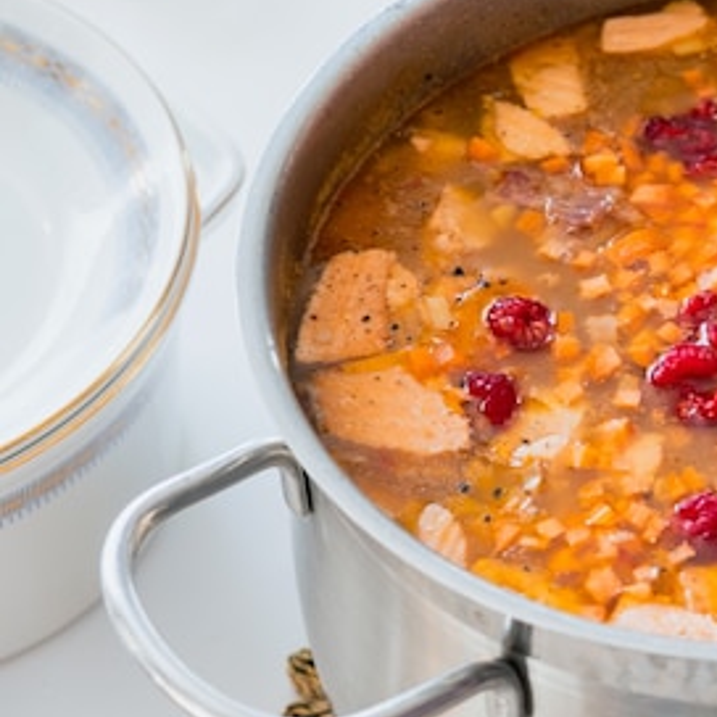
Q1. which is deeper the salmon chunk at pixel (x=386, y=412) or the pot rim at pixel (x=660, y=647)
A1. the salmon chunk

Q2. Which is nearer to the camera, would you say: the point at (x=589, y=25) or the pot handle at pixel (x=228, y=705)?
A2. the pot handle at pixel (x=228, y=705)

Q3. Estimate the camera's range to the point at (x=22, y=164). Report lengths in mm.
A3. 974 mm

Q4. Calculate the distance from the point at (x=589, y=25) to the salmon chunk at pixel (x=386, y=412). Report lengths in mm.
A4. 153 mm

Q5. Does the gap between the lens and the point at (x=204, y=639) exceed 410 mm? (Y/N)
A5. Y

Q6. What depth would a depth sensor at the camera report for the point at (x=69, y=549) (mm)?
A6. 919 mm

Q7. Between the pot handle at pixel (x=228, y=705) and the pot rim at pixel (x=660, y=647), how far is it (mm)?
A7. 102 mm

